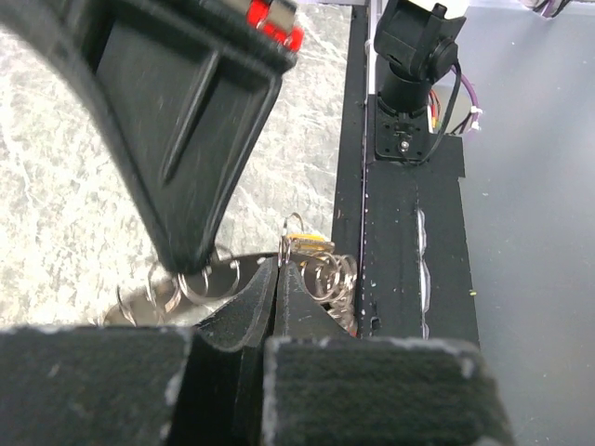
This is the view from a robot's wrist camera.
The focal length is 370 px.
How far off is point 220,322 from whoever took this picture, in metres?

about 0.08 metres

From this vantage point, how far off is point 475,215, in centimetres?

about 42 centimetres

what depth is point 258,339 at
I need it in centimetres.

about 7 centimetres

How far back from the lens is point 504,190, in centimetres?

about 44 centimetres

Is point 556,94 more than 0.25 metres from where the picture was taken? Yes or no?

yes

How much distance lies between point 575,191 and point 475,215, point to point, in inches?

about 5 inches

